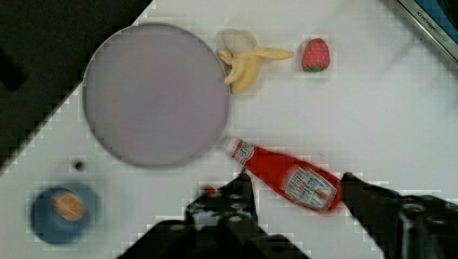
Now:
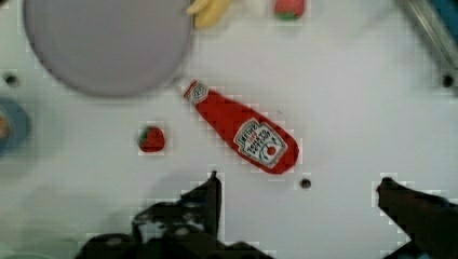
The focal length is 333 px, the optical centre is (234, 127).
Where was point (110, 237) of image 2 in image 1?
on the gripper
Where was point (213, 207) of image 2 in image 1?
on the gripper
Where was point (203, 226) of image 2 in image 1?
on the gripper
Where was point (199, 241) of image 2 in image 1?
on the gripper
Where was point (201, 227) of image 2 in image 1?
on the gripper
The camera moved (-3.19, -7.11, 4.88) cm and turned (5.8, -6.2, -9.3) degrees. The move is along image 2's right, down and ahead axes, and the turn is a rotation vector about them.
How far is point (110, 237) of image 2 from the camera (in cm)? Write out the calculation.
In image 1: it moves with the camera, so can't triangulate
Depth ≈ 9.7 cm
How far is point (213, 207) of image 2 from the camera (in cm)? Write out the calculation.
In image 1: it moves with the camera, so can't triangulate
Depth ≈ 12.3 cm
